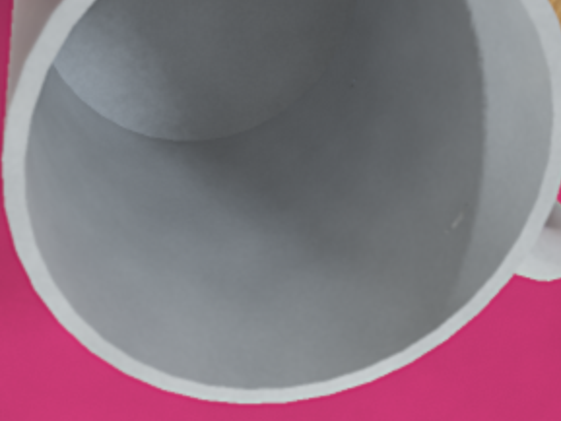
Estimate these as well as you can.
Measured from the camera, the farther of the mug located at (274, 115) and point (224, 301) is the mug located at (274, 115).
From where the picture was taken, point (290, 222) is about 21.0 cm away.
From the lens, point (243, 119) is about 25.1 cm away.
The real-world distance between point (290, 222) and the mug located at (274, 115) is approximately 5.1 cm.
